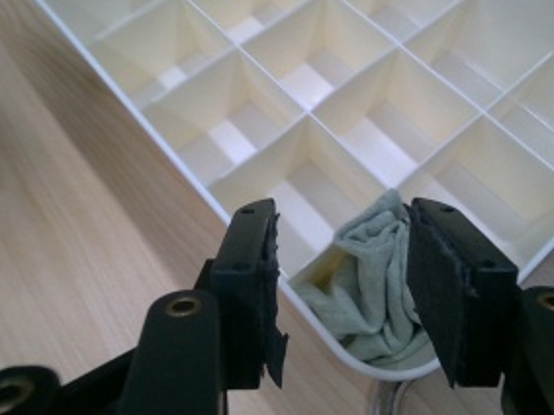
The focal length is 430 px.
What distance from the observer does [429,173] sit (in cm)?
21.6

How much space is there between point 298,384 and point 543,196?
0.499 feet

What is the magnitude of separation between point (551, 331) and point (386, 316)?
0.408 ft

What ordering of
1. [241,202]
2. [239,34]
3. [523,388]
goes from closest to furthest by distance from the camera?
1. [523,388]
2. [241,202]
3. [239,34]

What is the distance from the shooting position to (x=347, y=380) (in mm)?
207

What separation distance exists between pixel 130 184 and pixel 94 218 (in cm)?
2.7

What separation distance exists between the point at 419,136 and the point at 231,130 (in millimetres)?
114

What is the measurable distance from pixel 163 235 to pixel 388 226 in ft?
0.428

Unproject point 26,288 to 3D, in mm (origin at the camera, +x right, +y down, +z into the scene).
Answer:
(-137, 44, 242)

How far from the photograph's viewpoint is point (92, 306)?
9.23 inches

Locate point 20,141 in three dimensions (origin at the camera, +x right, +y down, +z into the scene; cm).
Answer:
(-16.1, -4.2, 27.9)

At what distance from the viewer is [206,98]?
24.0 centimetres

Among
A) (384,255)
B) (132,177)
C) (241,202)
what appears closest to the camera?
(384,255)

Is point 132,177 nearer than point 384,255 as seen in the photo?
No

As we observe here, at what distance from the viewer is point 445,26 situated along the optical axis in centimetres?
23.8

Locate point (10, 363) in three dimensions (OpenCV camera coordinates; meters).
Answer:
(-0.136, 0.080, 0.228)

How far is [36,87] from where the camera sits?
0.965 feet

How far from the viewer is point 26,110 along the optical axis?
0.288 m

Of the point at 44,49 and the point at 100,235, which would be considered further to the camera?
the point at 44,49

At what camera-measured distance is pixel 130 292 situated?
0.771 ft

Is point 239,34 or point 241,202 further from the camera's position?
point 239,34

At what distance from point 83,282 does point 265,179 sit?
11.5 centimetres

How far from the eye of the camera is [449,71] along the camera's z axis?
26.2cm
